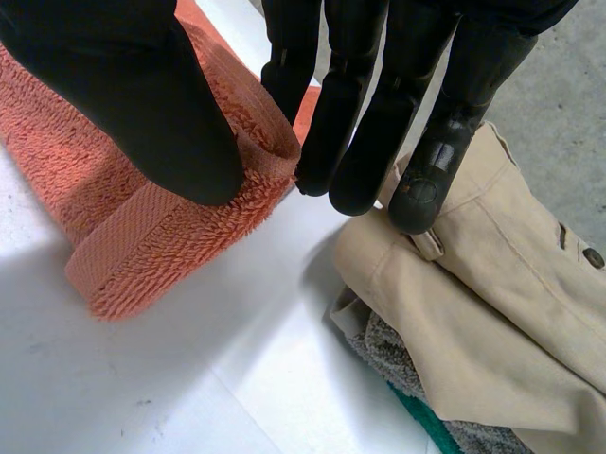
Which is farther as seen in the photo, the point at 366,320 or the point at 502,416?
the point at 366,320

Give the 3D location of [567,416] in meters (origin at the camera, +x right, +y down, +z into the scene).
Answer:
(0.125, 0.090, 0.173)

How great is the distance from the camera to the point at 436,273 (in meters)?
0.20

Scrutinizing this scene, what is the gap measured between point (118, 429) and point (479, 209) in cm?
18.7

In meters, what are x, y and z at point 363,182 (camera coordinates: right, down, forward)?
(0.021, -0.014, 0.124)

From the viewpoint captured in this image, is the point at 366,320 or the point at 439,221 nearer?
the point at 439,221

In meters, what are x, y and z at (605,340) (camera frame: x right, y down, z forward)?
(0.144, 0.055, 0.174)

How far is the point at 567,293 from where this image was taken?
0.18 metres

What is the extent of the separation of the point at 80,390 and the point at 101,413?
1.2 cm

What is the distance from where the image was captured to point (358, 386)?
24.6 centimetres

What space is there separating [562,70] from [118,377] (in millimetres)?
645

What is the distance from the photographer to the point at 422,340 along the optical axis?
0.613 ft

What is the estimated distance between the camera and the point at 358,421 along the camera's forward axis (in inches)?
8.96

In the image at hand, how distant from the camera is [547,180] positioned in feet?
1.88

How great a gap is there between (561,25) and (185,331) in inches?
24.45

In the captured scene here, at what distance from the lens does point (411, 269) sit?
20.5cm

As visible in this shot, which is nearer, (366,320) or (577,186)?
(366,320)

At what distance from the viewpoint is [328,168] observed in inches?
5.47

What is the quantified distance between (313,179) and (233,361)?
0.11 m

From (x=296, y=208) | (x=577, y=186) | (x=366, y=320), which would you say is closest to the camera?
(x=366, y=320)

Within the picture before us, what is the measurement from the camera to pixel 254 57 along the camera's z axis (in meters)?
0.48

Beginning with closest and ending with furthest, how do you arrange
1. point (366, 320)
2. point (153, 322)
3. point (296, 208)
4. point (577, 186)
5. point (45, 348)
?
1. point (45, 348)
2. point (153, 322)
3. point (366, 320)
4. point (296, 208)
5. point (577, 186)

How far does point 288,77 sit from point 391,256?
0.384ft
